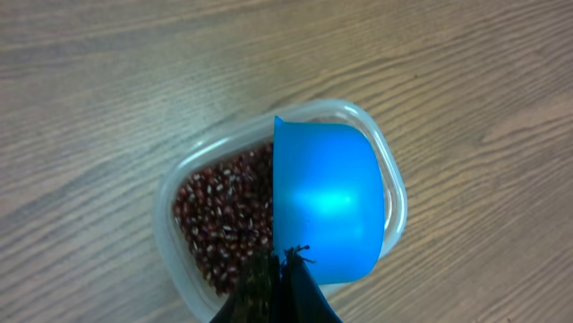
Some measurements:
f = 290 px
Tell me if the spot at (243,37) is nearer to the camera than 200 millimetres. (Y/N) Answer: N
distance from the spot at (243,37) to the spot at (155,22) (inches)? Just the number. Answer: 2.9
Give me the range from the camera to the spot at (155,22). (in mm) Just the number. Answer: 238
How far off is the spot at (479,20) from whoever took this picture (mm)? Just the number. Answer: 338
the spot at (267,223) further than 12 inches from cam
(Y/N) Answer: N
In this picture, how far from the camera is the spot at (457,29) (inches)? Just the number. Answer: 12.9
